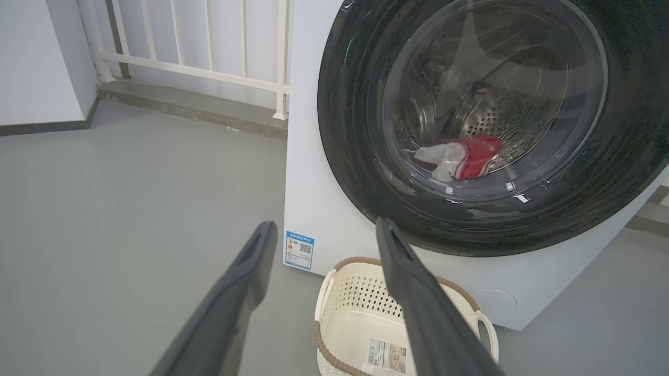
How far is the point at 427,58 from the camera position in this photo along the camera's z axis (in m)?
0.355

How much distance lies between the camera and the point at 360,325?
1.754 ft

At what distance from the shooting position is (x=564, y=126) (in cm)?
34.2

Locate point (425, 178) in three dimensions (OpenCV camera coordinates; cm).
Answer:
(16.0, -0.5, 44.4)

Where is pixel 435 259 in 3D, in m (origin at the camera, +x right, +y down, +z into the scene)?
(0.199, 0.153, 0.492)

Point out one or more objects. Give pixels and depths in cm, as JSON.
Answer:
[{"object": "clothes", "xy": [473, 153], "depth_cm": 43.8}, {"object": "washing machine door", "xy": [355, 131], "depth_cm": 37.9}]

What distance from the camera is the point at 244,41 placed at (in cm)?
100.0

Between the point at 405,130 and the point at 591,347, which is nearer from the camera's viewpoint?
the point at 405,130

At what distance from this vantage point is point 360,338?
51.2 cm

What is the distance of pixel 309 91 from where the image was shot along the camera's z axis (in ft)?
1.260

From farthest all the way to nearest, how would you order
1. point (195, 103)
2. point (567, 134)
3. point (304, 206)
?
point (195, 103) > point (304, 206) > point (567, 134)

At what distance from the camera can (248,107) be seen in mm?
1229

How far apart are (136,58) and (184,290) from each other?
1182mm

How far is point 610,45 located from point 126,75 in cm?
174.8

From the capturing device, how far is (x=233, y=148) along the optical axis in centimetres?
107.8

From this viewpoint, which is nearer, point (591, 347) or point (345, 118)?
point (345, 118)

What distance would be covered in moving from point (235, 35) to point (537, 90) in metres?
1.065

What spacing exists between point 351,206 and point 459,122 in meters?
0.231
